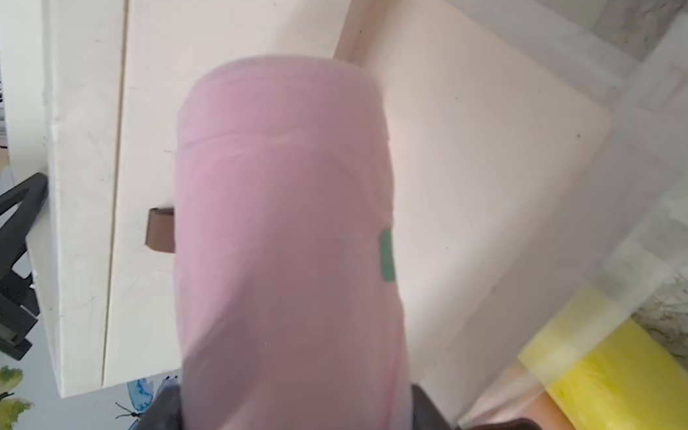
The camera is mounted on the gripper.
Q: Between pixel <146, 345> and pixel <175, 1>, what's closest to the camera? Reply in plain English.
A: Pixel <175, 1> is nearer.
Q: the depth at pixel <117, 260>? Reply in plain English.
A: Maybe 180 mm.
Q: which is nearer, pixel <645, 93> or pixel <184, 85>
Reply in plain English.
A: Pixel <645, 93>, by the look of it.
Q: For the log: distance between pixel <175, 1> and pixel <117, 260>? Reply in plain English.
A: Roughly 108 mm.
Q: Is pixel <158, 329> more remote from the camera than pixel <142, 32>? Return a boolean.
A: true
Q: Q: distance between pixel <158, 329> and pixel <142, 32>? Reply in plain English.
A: The distance is about 158 mm.
